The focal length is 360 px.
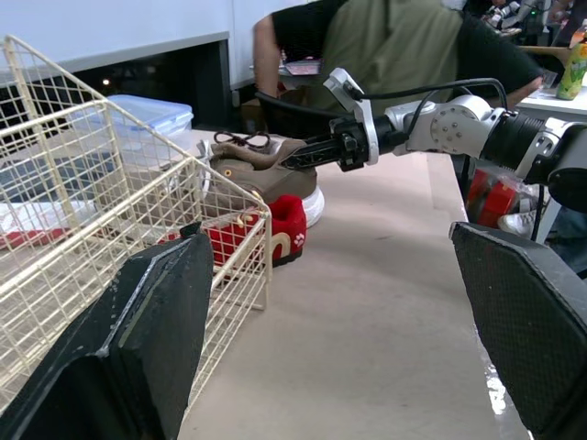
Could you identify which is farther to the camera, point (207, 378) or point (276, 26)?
point (276, 26)

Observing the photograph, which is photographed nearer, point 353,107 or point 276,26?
point 353,107

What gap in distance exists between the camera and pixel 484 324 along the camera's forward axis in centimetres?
8.5

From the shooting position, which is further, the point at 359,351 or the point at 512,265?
the point at 359,351

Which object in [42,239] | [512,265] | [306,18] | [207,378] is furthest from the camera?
[306,18]

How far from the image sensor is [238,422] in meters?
0.249

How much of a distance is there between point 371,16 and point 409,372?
2.826ft

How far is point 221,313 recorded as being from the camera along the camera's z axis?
33.4cm

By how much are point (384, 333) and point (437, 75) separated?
0.766 metres

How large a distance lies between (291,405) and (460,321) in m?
0.174

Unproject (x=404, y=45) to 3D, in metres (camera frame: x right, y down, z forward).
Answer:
(0.266, -0.414, 0.876)

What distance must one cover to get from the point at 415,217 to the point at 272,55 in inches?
26.73

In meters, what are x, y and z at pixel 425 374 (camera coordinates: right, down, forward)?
(0.103, 0.125, 0.284)

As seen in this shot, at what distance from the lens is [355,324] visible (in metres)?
0.326

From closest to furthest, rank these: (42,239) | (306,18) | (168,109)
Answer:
(42,239) < (168,109) < (306,18)

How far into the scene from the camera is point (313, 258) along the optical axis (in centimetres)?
40.9

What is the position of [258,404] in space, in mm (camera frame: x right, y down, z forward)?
(-27, 137, 261)

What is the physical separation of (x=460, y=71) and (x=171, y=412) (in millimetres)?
996

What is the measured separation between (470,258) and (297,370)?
0.228 m

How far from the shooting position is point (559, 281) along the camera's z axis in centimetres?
6.4

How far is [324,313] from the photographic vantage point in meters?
0.338

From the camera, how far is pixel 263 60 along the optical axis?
0.961 m

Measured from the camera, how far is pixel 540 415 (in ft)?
0.218
